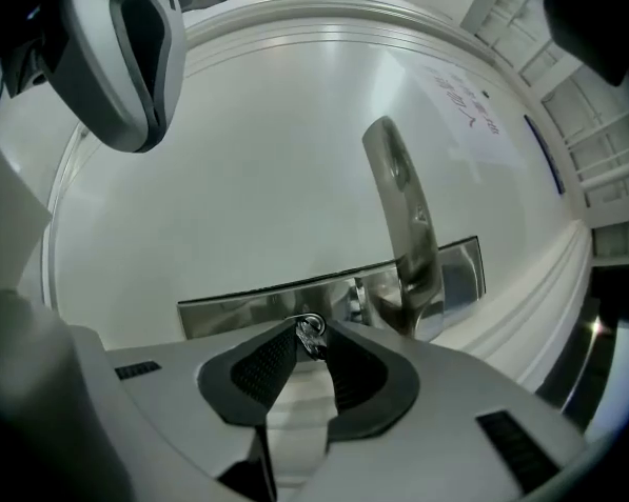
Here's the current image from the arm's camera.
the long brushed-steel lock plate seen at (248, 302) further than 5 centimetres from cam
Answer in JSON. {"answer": true}
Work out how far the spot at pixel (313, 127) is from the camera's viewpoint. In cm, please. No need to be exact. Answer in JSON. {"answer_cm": 15}
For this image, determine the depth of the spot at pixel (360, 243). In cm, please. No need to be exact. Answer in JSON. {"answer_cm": 14}
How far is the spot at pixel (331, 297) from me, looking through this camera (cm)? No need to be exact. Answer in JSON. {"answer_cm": 13}
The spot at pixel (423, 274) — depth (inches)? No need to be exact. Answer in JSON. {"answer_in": 3}
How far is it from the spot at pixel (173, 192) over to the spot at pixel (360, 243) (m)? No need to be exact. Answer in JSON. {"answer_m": 0.21}
